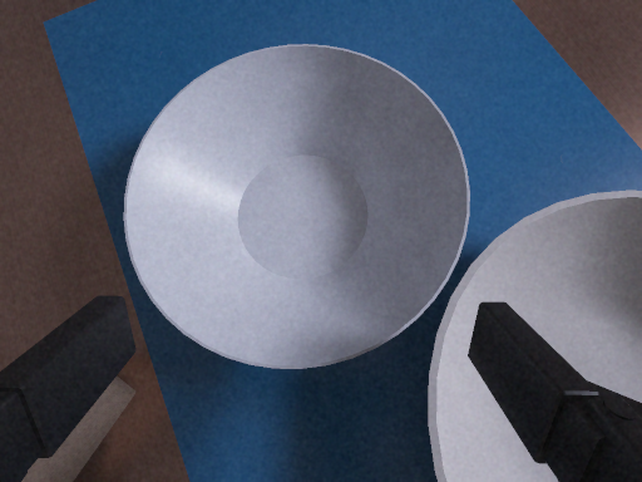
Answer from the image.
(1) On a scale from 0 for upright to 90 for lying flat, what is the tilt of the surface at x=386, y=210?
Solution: 48°.
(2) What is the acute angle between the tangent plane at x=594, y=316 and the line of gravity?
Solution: 87°.
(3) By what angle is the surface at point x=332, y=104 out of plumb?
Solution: 46°.
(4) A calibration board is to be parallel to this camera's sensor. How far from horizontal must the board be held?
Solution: 15°.
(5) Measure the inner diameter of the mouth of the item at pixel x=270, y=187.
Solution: 14.4 centimetres.
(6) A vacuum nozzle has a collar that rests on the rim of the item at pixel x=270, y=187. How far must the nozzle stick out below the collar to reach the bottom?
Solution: 3.7 centimetres.
